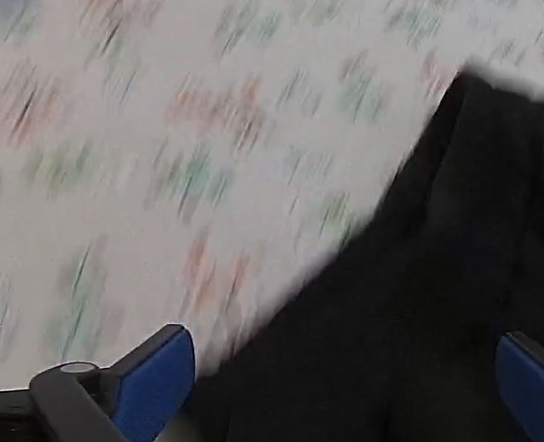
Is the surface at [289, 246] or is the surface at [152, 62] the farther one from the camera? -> The surface at [152, 62]
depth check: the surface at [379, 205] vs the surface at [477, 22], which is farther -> The surface at [477, 22]
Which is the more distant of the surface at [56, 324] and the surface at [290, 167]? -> The surface at [290, 167]
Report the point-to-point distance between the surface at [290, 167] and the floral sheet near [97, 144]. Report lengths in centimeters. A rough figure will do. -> 9 centimeters
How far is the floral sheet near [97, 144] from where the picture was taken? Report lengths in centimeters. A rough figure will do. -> 29 centimeters
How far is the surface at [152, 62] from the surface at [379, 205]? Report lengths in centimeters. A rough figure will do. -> 15 centimeters
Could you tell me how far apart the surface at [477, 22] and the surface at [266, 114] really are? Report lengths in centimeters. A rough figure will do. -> 19 centimeters
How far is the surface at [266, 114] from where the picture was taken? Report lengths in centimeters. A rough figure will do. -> 32 centimeters
